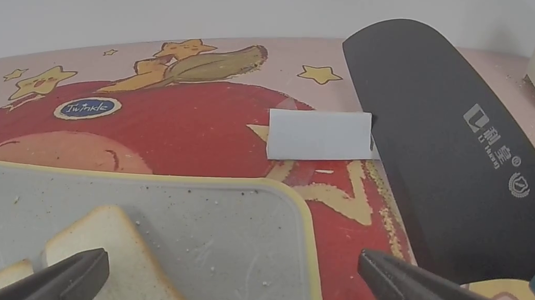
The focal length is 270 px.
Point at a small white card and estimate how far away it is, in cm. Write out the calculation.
Position in the image: (299, 134)
Endpoints: (319, 111), (319, 160)
Size in pixels = 160 - 111 = 49 px
True size ~ 2.8 cm
Depth = focal length * true size / size in pixels = 270 * 2.8 / 49 = 15.4 cm
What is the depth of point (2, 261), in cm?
9.9
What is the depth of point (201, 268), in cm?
10.3
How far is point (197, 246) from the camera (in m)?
0.112
